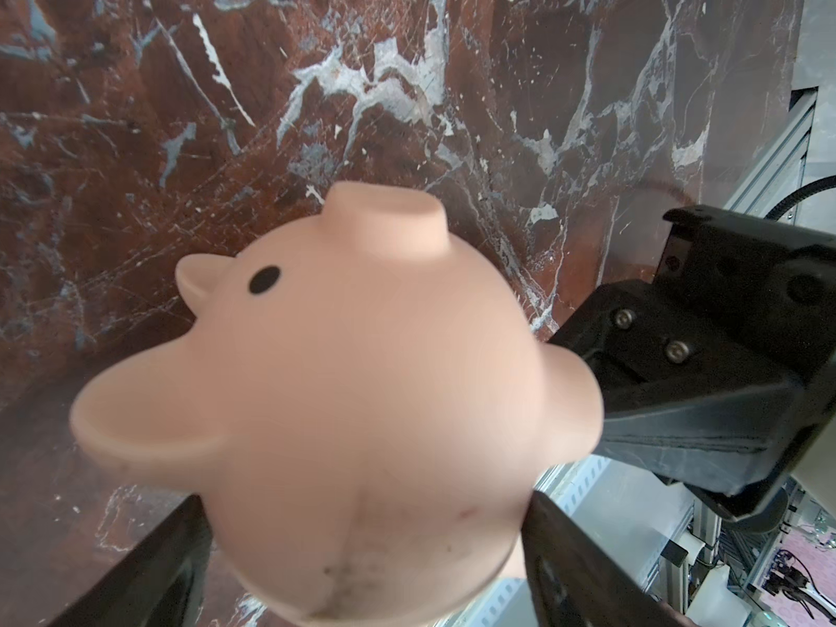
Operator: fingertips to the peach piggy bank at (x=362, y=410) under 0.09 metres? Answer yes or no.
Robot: yes
